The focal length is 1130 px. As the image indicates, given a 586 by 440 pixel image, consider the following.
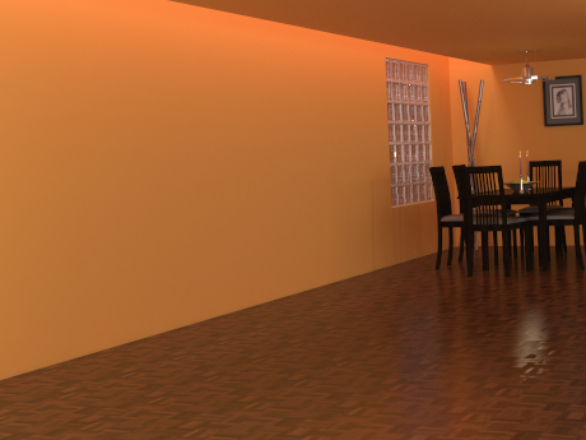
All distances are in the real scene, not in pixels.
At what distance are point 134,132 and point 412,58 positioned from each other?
438cm

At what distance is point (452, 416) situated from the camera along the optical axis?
3.92m

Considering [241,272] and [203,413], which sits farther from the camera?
[241,272]

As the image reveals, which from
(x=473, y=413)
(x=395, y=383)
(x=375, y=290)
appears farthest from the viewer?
(x=375, y=290)

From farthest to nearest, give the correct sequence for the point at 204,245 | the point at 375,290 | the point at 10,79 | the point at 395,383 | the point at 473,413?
the point at 375,290 > the point at 204,245 > the point at 10,79 > the point at 395,383 > the point at 473,413

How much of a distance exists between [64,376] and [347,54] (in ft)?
13.9

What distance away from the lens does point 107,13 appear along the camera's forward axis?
5.79 m

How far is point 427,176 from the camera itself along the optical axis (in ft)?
33.4

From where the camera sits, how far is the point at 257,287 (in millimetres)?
7211

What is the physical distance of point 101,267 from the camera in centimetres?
573

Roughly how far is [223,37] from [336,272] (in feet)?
7.24

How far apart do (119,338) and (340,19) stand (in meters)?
2.24

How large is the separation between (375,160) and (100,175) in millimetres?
3683

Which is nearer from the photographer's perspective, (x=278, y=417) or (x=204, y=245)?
(x=278, y=417)

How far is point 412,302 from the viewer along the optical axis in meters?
6.92

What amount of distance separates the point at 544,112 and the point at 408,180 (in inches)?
63.2

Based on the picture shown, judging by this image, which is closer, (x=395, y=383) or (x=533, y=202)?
(x=395, y=383)

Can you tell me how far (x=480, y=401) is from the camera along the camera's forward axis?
4.13 metres

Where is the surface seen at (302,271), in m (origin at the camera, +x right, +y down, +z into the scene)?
(0.07, 0.35, 7.79)

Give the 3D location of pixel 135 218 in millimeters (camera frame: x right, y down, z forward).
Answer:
(-826, -9, 6002)

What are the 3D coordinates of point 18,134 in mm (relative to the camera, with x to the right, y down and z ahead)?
(-1243, -389, 5175)

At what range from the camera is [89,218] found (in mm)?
5646

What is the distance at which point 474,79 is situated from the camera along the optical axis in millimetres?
10645
